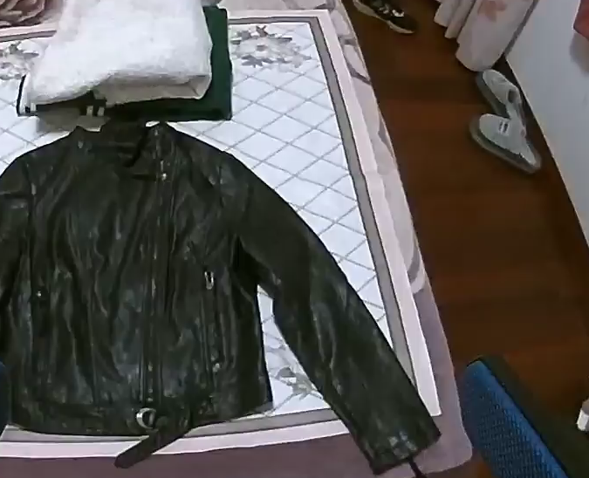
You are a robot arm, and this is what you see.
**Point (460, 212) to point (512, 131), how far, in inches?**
around 13.8 in

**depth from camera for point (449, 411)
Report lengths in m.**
around 0.617 m

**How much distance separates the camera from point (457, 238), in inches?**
around 51.5 in

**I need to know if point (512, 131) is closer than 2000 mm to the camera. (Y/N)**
Y

